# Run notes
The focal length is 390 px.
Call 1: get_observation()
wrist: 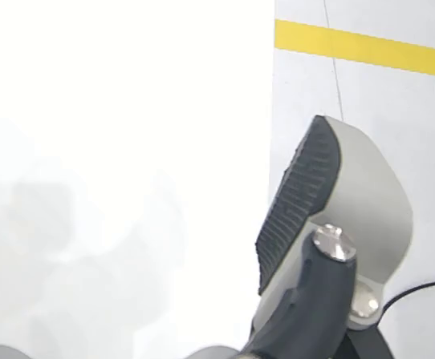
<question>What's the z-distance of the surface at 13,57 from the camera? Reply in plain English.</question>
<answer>Roughly 0.221 m.</answer>
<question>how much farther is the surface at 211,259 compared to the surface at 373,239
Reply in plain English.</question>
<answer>The surface at 211,259 sits 0.152 m further back.</answer>
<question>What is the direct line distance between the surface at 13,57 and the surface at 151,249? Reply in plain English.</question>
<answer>The distance is about 0.147 m.</answer>
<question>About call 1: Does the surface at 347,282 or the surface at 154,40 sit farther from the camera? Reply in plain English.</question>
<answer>I think the surface at 154,40.</answer>
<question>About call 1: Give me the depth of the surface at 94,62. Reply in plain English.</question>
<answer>About 0.239 m.</answer>
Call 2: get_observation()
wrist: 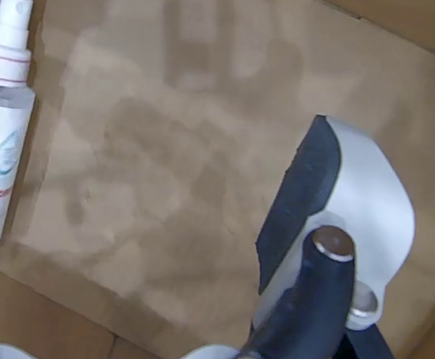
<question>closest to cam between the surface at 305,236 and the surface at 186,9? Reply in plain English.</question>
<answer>That would be the surface at 305,236.</answer>
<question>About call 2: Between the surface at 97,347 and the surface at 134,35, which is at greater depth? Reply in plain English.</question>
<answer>The surface at 97,347 sits farther back.</answer>
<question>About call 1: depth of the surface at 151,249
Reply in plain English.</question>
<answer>The depth is 0.231 m.</answer>
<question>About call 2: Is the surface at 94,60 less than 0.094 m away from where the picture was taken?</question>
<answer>No</answer>
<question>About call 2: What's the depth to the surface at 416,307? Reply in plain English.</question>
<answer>The camera is 0.237 m from the surface at 416,307.</answer>
